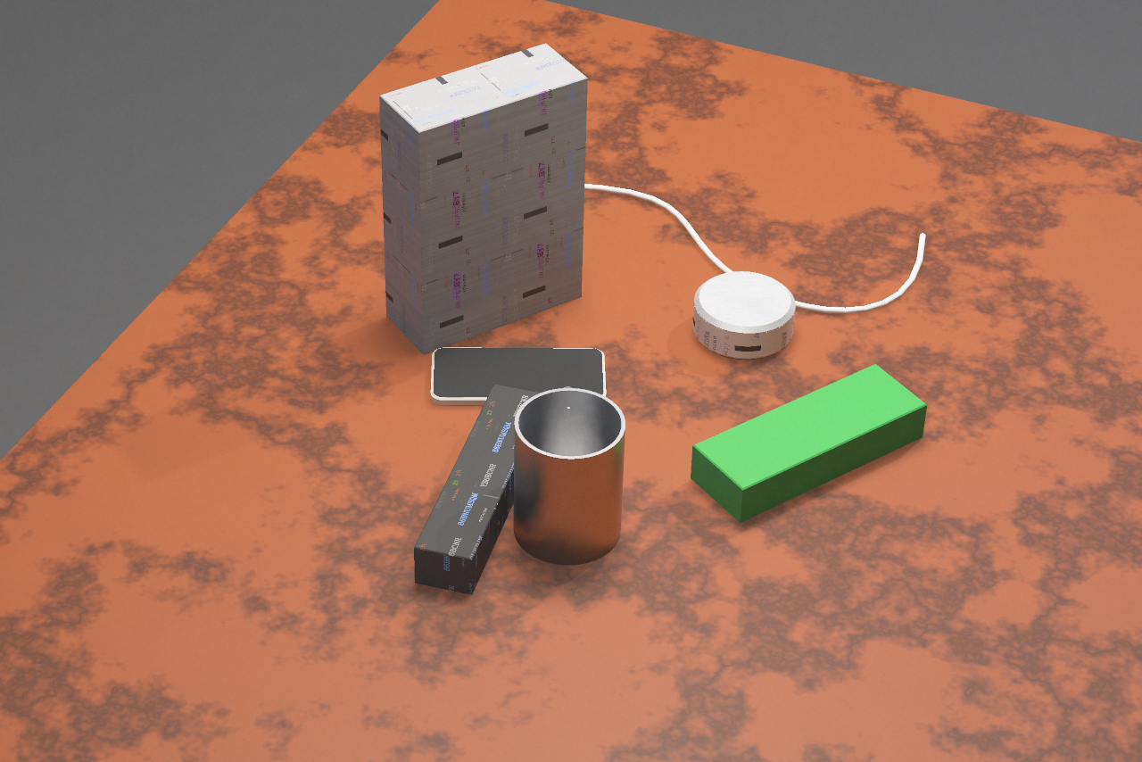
The can @ (x=743, y=315) from the phone @ (x=513, y=370), distance? Answer in feet. Tell me briefly. Answer: Straight line: 0.6 feet.
Estimate the distance from the camera to the phone @ (x=513, y=370). Answer in feet. Tell me briefly. Answer: Estimated at 6.7 feet.
How far does the can @ (x=743, y=315) lie from the point of view of this shot? Answer in feet. Tell me briefly. Answer: About 6.8 feet from the camera.
Which one is more distant from the lens: pixel (x=918, y=83) or the box @ (x=472, y=500)? Tell me briefly. Answer: Pixel (x=918, y=83), by depth.
Would you say pixel (x=435, y=317) lies more than 8.6 feet from where the camera is? True or false? Answer: false
Let me know the depth of pixel (x=638, y=494). Answer in feet. Answer in a sentence. Answer: Pixel (x=638, y=494) sits about 6.4 feet away.
